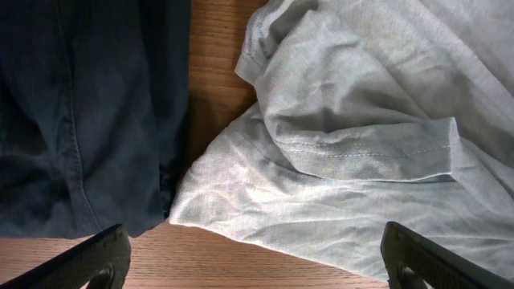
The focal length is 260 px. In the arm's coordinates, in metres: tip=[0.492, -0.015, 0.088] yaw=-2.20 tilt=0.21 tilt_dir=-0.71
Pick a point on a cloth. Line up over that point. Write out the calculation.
Cloth: pixel (370, 143)
Going straight down, the gripper lands at: (254, 174)
Error right in the image ≈ 0.067 m
Error up in the image ≈ 0.019 m
Image right, in the arm's axes = (cos(yaw), sin(yaw)) = (cos(-2.20), sin(-2.20)) = (-0.589, -0.808)
Image up, in the arm's axes = (-sin(yaw), cos(yaw)) = (0.808, -0.589)
Move = error right × image right + error up × image up = 0.067 × (-0.589, -0.808) + 0.019 × (0.808, -0.589) = (-0.024, -0.065) m
Target = tip + move = (0.492, -0.015) + (-0.024, -0.065) = (0.468, -0.080) m
Length of the move = √((-0.024)² + (-0.065)²) = 0.069 m
Lined up to begin with (within 0.02 m)? 0.069 ≥ 0.02, so no
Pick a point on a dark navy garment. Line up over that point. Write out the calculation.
Dark navy garment: pixel (95, 52)
Going straight down, the gripper lands at: (254, 174)
Error right in the image ≈ -0.078 m
Error up in the image ≈ 0.068 m
Image right, in the arm's axes = (cos(yaw), sin(yaw)) = (cos(-2.20), sin(-2.20)) = (-0.589, -0.808)
Image up, in the arm's axes = (-sin(yaw), cos(yaw)) = (0.808, -0.589)
Move = error right × image right + error up × image up = -0.078 × (-0.589, -0.808) + 0.068 × (0.808, -0.589) = (0.101, 0.023) m
Target = tip + move = (0.492, -0.015) + (0.101, 0.023) = (0.593, 0.008) m
Length of the move = √(0.101² + 0.023²) = 0.104 m
Lined up to begin with (within 0.02 m)? 0.104 ≥ 0.02, so no
